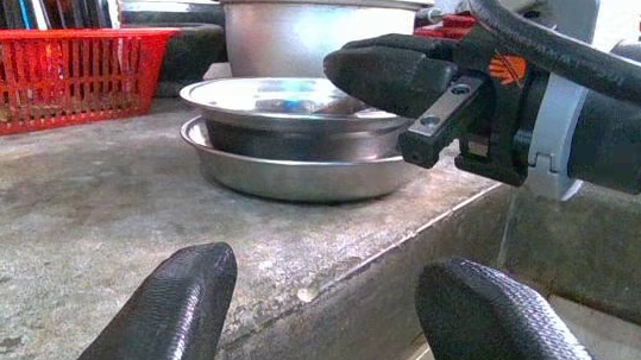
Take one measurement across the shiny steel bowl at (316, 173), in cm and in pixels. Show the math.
True span ≈ 11.9 cm
Edges: (196, 150), (395, 189)
Span in pixels = √((395 - 196)² + (189 - 150)²) = 203 px
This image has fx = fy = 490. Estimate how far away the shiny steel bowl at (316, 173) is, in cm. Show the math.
Distance = focal length · true span / span in pixels = 490 · 11.9 / 203 = 28.7 cm
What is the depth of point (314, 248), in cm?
22.9
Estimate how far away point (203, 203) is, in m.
0.279
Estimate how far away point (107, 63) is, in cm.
46.3
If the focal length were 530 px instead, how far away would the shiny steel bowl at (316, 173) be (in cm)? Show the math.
Distance = focal length · true span / span in pixels = 530 · 11.9 / 203 = 31.1 cm
